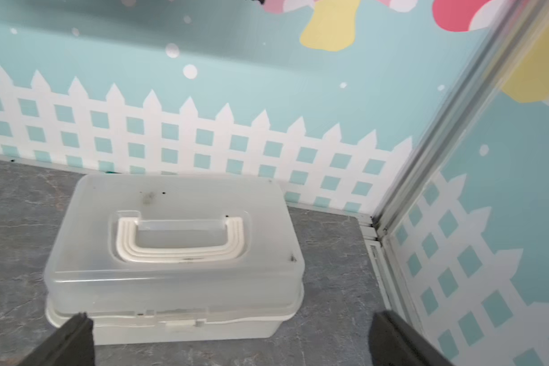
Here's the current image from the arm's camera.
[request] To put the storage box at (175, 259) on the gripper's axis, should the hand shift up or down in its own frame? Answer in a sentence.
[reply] In the end effector's frame, the vertical direction toward the storage box at (175, 259) is down.
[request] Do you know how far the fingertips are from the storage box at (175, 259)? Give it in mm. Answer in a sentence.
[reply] The Euclidean distance from the gripper fingertips to the storage box is 220 millimetres.
